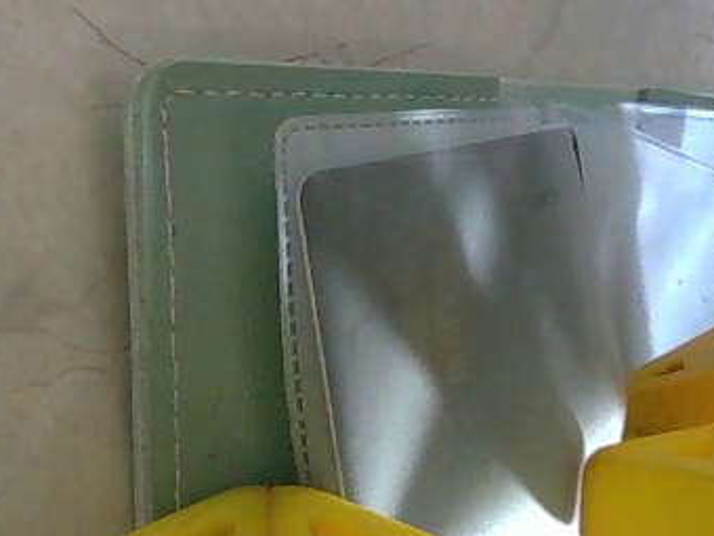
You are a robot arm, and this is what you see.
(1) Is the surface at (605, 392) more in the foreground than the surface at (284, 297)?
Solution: no
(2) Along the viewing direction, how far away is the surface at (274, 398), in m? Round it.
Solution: 0.09
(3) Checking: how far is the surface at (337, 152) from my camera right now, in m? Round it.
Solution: 0.10
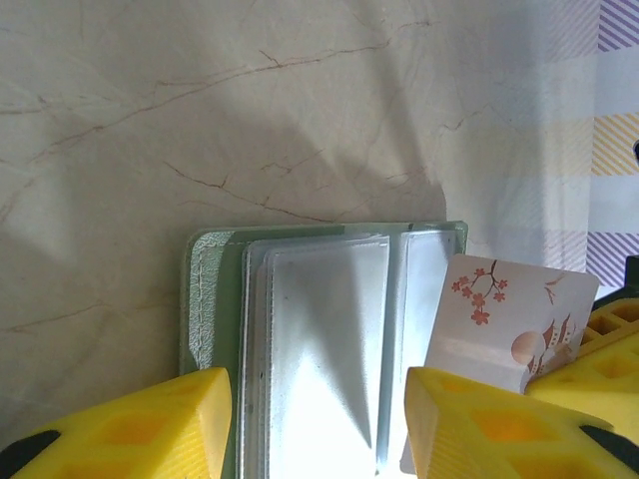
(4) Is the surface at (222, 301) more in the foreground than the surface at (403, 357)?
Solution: yes
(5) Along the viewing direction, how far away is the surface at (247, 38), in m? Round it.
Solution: 0.10
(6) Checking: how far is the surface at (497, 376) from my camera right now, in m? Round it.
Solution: 0.14
